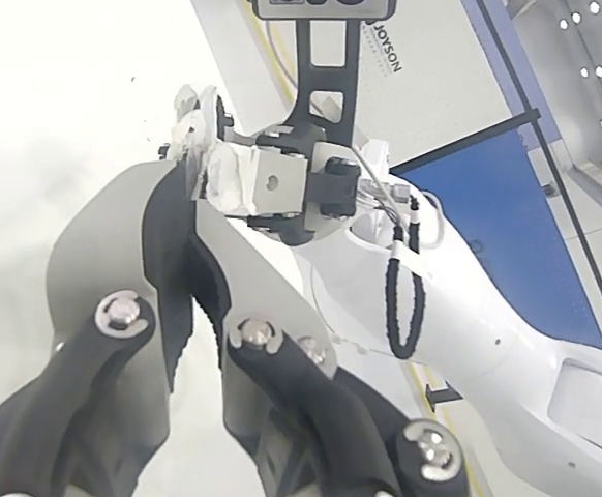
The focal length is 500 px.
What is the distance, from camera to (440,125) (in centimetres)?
294.1

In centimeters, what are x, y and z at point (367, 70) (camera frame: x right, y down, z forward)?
(39.4, -104.6, 295.3)

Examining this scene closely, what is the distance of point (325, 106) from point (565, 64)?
272.02 inches

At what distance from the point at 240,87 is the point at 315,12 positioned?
243.0 centimetres

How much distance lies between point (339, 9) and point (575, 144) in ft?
23.260

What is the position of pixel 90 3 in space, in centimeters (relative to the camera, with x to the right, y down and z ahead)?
(-19.8, -23.4, 42.9)

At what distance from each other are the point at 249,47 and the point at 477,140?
139.0 cm

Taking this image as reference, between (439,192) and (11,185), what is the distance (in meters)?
2.967

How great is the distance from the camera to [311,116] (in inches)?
11.21

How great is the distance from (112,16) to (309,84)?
29.6 centimetres

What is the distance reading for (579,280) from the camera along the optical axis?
3.056 metres

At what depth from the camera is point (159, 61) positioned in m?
0.520

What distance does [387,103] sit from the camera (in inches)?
117.48

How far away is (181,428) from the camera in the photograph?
397mm

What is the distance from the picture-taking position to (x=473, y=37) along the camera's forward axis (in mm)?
2737

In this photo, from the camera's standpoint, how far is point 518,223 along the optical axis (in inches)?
118.51

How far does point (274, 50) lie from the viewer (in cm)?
304.8

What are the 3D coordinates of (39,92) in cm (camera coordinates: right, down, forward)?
(-19.6, -11.8, 34.0)
